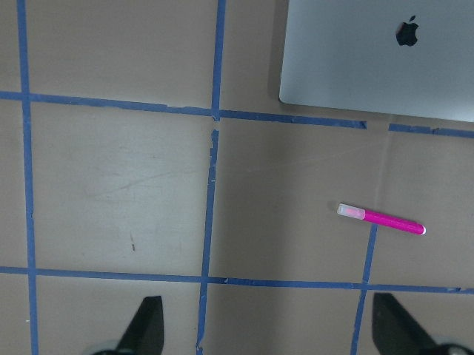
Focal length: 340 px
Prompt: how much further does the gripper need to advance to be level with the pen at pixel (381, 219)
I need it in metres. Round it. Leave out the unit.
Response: 0.33

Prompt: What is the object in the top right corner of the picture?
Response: A silver Apple laptop

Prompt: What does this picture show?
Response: A closed silver laptop and a bright pink pen-like stick lie on a beige surface marked with a grid of blue lines, with dark gripper tips at the bottom edge.

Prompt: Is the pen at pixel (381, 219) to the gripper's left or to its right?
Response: right

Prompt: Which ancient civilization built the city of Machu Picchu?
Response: The Inca civilization built Machu Picchu.

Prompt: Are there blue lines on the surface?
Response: Yes, they form a grid

